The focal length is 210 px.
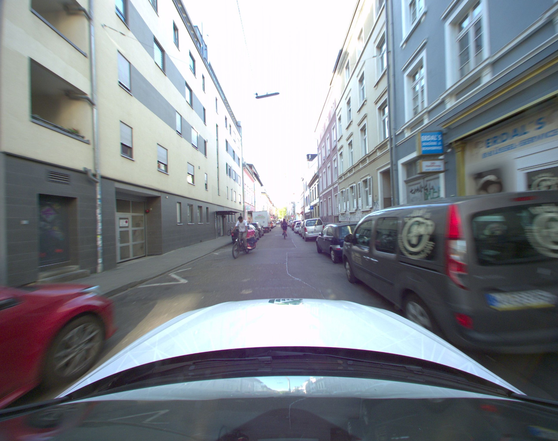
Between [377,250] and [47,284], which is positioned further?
[377,250]

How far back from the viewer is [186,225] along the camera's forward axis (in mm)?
13989

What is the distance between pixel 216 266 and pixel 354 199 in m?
11.3

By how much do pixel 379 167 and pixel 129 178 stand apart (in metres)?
12.0

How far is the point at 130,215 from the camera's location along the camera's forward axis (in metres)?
10.1

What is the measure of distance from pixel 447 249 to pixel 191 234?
49.4 ft

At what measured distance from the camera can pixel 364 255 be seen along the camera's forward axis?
4.02 meters

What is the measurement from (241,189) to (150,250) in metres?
23.4

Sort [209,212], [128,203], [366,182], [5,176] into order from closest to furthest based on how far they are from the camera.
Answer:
[5,176] < [128,203] < [366,182] < [209,212]

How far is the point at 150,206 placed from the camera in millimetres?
11151

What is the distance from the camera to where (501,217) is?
2.09 m

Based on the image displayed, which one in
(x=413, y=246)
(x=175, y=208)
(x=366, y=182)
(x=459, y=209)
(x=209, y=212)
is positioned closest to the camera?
(x=459, y=209)

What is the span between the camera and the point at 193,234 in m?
15.0

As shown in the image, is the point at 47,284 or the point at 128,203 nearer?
the point at 47,284

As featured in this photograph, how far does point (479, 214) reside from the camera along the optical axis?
2.09m

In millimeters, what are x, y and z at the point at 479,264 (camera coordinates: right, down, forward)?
(1927, 441, 2043)

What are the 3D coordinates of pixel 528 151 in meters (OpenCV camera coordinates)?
(5.42, -1.48, 4.60)

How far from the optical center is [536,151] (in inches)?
176

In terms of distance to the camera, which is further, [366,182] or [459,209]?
[366,182]

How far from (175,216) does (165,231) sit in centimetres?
140

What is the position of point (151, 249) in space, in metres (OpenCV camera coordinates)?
(-7.00, 1.58, 11.15)

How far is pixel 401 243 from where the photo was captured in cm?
280

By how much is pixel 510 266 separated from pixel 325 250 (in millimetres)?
6794
